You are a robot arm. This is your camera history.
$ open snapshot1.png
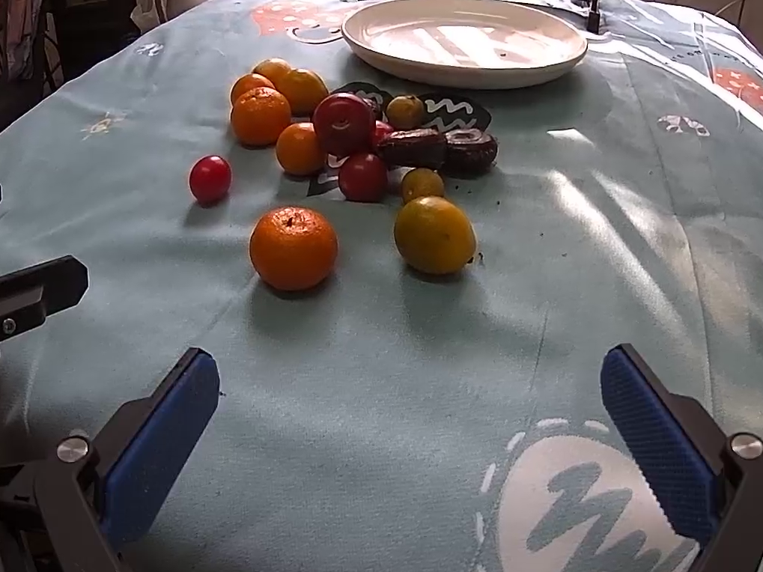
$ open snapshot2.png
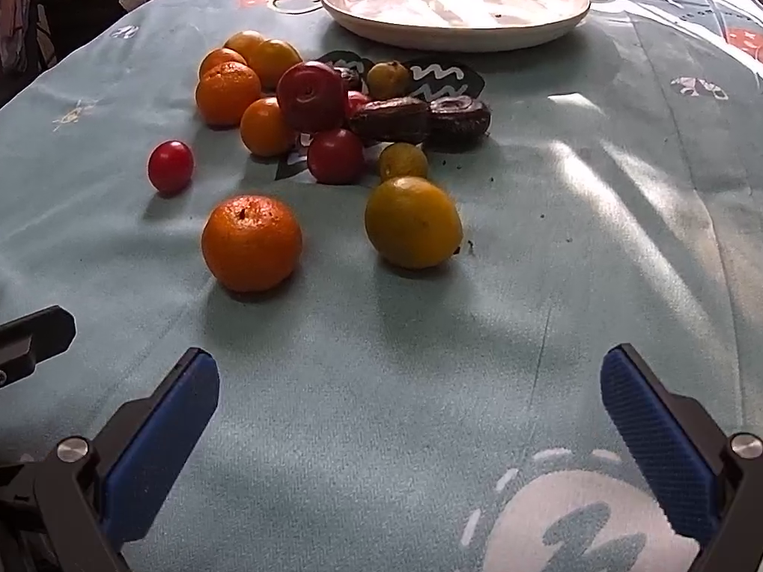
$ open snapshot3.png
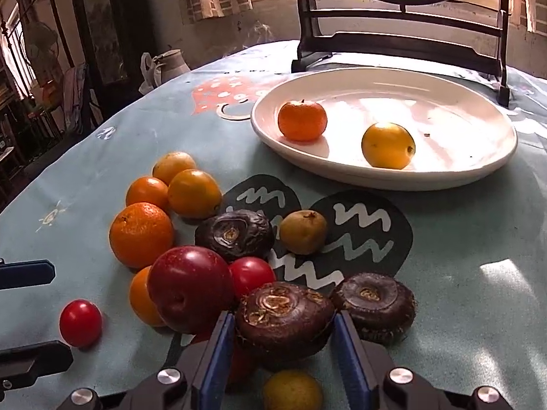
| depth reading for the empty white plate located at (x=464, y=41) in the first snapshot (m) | 0.49 |
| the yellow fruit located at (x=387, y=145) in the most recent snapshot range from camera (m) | 0.19 |
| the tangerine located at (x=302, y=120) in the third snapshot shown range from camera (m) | 0.24 |
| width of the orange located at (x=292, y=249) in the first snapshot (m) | 0.04 |
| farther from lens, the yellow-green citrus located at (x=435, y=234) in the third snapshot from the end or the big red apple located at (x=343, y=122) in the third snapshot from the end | big red apple |
